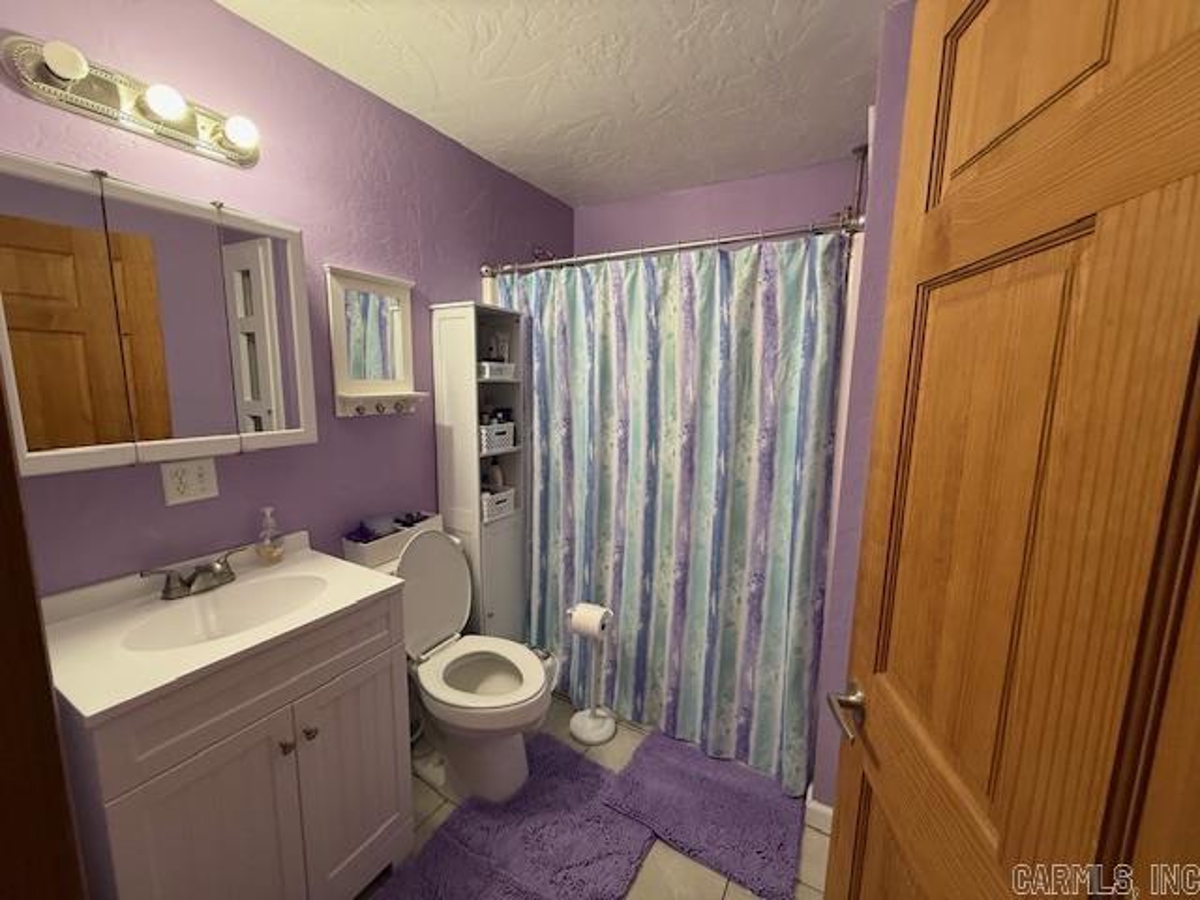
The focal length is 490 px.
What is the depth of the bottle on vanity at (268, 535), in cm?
143.0
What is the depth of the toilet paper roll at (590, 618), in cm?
187.3
